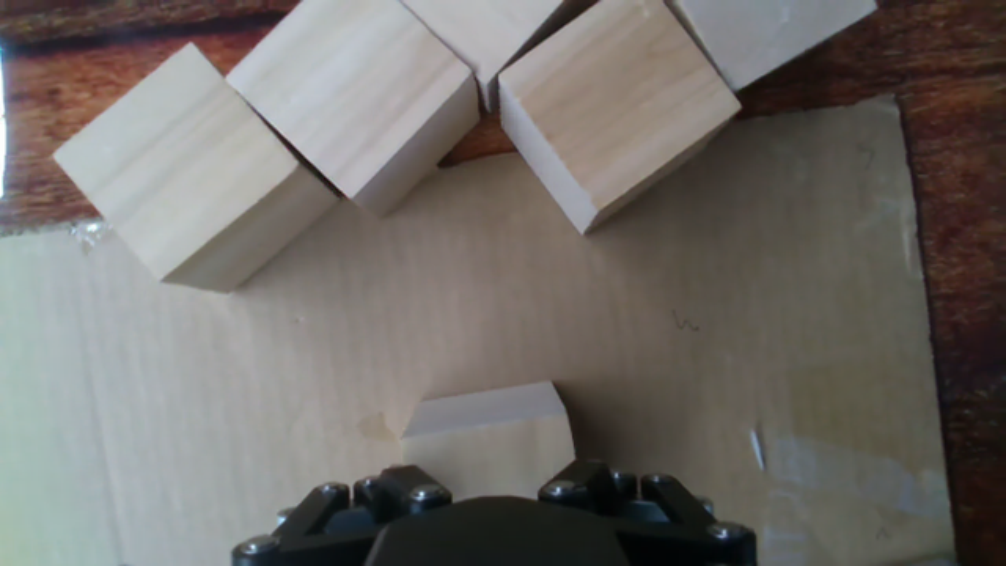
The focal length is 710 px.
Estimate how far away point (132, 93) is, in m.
0.240
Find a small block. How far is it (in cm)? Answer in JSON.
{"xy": [354, 80], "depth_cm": 24.0}
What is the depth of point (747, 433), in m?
0.305
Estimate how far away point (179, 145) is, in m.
0.238
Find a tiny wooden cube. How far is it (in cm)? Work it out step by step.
Pixel: (208, 197)
Edge pixels: (124, 96), (266, 260)
Size in the image = √((266 − 124)² + (260 − 96)²) = 217 px
Real size ≈ 7.7 cm
Depth = focal length × real size ÷ size in the image = 710 × 7.7 ÷ 217 = 25.2 cm
